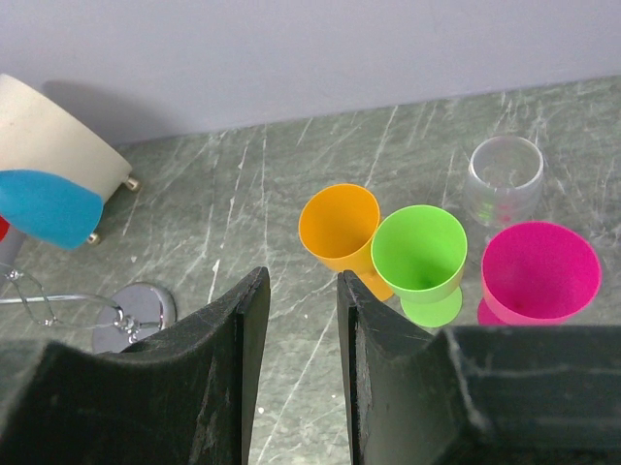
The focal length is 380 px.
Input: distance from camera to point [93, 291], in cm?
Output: 67.1 centimeters.
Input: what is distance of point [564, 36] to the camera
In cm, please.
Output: Estimated at 48.1 centimeters.
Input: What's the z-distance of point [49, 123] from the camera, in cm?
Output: 56.9 centimeters.
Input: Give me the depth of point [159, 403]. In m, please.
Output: Looks like 0.052 meters.
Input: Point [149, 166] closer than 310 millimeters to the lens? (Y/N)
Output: N
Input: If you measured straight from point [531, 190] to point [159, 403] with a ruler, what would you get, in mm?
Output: My estimate is 347 millimeters.
